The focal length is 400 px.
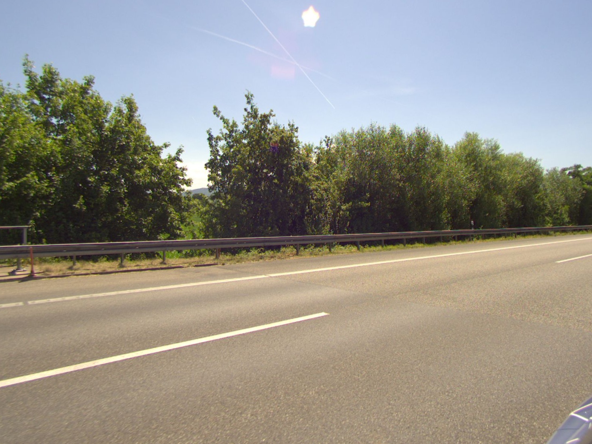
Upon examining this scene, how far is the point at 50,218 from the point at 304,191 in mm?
13248

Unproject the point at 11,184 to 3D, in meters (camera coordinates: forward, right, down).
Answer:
(12.30, -9.28, -1.19)

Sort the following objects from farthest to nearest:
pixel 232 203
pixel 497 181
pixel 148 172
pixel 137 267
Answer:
pixel 497 181, pixel 232 203, pixel 148 172, pixel 137 267

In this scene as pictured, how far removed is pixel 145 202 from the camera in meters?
16.9

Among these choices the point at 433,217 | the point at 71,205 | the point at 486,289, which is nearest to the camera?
the point at 486,289

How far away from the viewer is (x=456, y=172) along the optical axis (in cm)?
3202

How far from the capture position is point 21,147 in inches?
521

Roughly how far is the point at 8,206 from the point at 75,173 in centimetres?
236

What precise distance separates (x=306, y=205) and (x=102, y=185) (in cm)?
1096

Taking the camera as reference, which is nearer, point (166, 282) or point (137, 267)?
point (166, 282)

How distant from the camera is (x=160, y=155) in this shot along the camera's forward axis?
18756 millimetres

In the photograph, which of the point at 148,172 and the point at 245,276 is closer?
the point at 245,276

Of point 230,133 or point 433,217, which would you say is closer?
point 230,133

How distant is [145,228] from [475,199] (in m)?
27.6

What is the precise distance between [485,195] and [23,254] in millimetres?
33659

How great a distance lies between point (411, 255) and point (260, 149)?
10061 mm

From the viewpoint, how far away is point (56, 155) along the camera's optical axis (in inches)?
573

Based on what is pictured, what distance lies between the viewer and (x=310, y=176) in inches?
827

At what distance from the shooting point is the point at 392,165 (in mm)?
25334

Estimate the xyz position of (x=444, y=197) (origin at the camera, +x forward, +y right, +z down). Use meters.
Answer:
(29.96, 10.68, -1.73)

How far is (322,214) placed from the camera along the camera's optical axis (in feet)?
74.9

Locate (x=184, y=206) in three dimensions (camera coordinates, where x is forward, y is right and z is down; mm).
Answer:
(18799, -5350, -716)

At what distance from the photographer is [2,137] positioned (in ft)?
41.8
